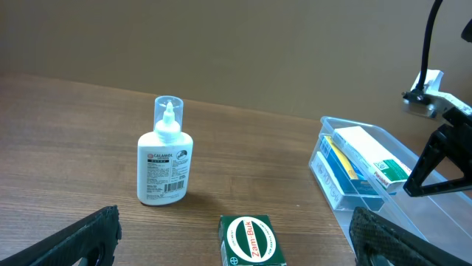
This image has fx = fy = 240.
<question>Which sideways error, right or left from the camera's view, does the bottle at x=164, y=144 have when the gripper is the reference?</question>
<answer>left</answer>
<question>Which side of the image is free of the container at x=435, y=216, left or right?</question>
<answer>left</answer>
